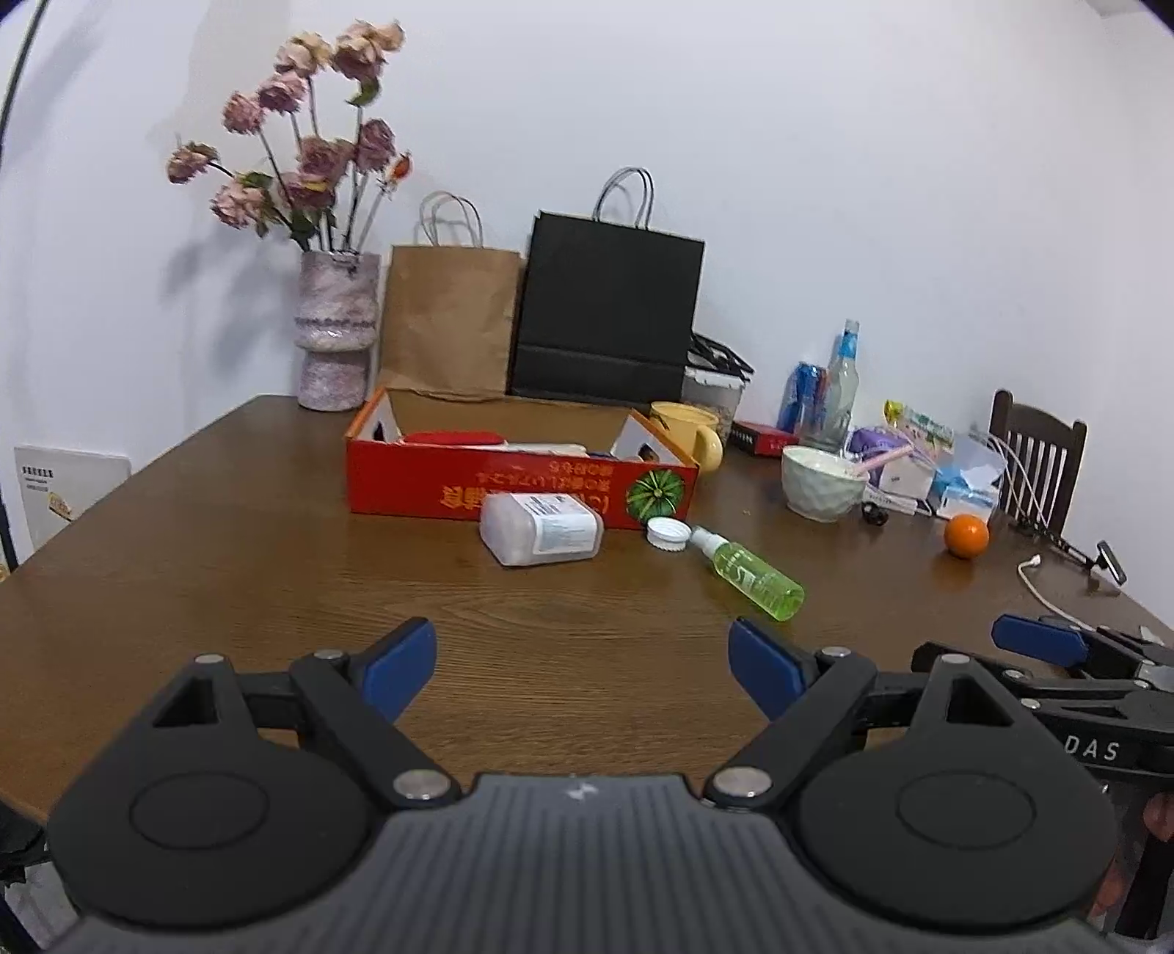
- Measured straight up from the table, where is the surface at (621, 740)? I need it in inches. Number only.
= 0.0
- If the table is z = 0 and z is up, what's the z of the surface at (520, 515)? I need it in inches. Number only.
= 1.7
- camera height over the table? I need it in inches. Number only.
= 8.6
